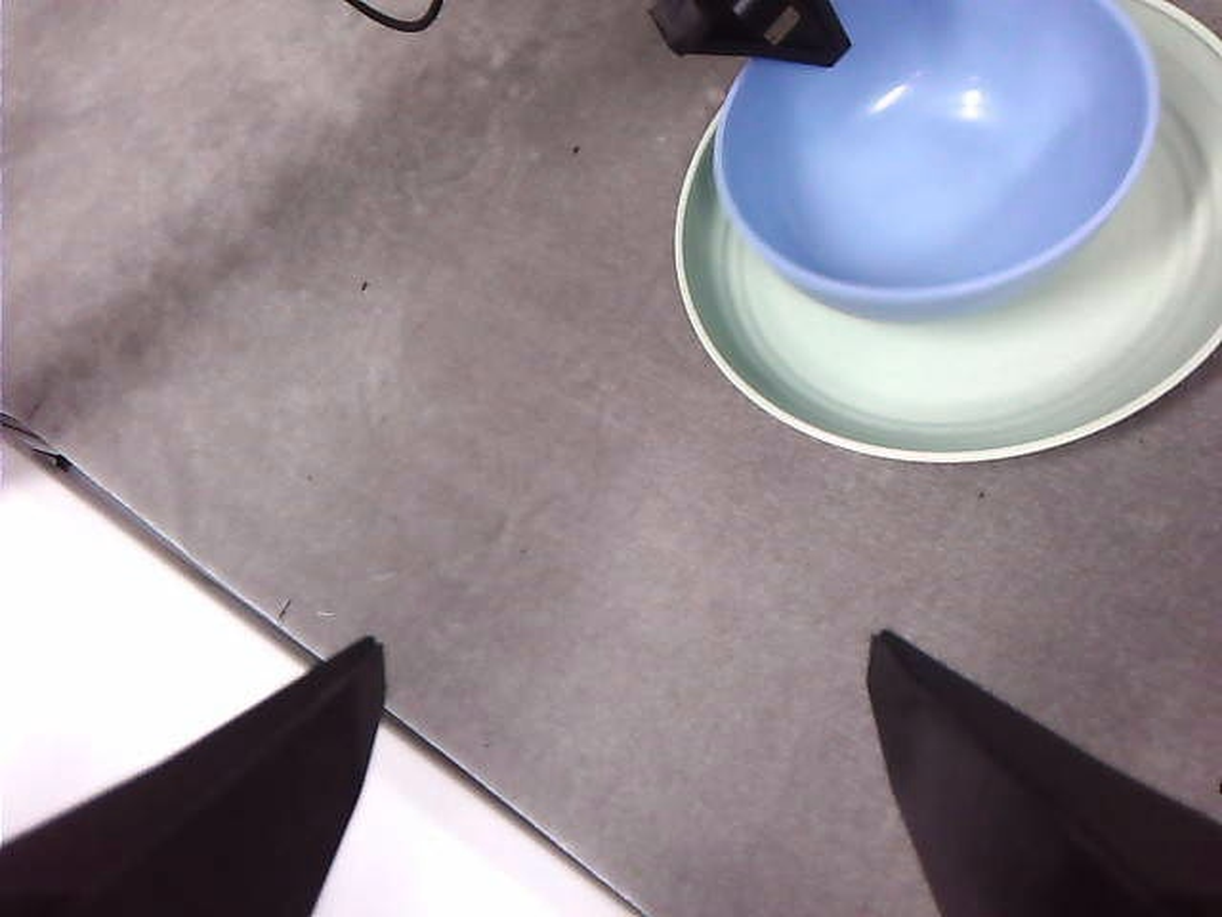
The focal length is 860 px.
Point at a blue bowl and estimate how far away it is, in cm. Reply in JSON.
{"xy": [919, 176], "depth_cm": 34.1}
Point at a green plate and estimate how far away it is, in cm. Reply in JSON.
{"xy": [1033, 373], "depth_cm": 29.9}
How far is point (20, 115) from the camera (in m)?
0.575
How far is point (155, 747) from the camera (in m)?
0.376
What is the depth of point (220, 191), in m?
0.479
